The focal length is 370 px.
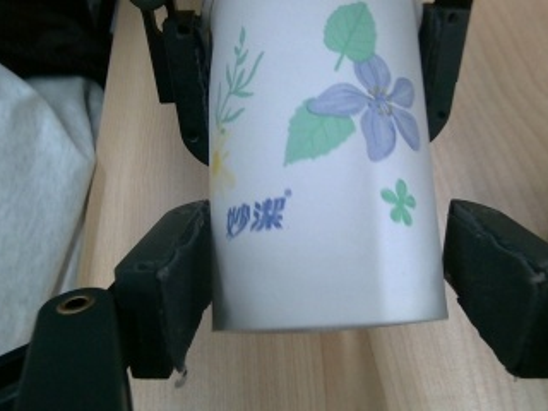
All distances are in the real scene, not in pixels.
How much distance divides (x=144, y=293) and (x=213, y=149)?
0.04 metres

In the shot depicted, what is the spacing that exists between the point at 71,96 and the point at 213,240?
0.742ft

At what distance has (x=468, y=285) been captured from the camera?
8.0 centimetres

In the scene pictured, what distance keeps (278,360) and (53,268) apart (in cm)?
11.7

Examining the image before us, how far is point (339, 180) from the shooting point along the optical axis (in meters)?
0.07

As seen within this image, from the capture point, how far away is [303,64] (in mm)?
71

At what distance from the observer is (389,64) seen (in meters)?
0.07

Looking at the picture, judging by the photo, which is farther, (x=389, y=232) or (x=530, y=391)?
(x=530, y=391)

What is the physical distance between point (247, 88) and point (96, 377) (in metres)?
0.06

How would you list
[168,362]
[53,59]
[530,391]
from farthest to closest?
[53,59]
[530,391]
[168,362]

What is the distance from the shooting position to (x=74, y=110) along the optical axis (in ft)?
0.81

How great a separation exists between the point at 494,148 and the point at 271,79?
15.9cm

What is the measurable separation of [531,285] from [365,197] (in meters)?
0.03

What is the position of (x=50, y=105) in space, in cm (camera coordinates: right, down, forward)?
(-14.3, -6.5, 24.8)

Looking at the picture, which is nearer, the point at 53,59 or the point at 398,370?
the point at 398,370

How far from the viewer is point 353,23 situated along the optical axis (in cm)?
7.0

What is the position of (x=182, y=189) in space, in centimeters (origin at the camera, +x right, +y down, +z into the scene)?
(-4.9, -0.9, 20.5)

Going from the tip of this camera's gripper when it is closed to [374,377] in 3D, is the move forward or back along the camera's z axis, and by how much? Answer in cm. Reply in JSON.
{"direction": "forward", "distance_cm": 3.7}

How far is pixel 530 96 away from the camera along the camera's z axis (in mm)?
193

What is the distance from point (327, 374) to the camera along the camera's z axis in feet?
0.50

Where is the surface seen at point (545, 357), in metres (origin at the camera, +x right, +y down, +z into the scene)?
(0.049, 0.028, 0.064)

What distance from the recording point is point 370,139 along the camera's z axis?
0.225 ft

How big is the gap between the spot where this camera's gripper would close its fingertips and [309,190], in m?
0.04

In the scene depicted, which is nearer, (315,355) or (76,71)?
(315,355)

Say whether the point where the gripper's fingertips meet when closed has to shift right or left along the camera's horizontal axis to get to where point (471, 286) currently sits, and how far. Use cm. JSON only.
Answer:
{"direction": "right", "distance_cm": 2.7}

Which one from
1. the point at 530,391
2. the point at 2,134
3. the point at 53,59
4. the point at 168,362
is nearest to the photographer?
the point at 168,362

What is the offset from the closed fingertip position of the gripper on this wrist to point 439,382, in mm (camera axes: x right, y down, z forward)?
(50, 64, 32)
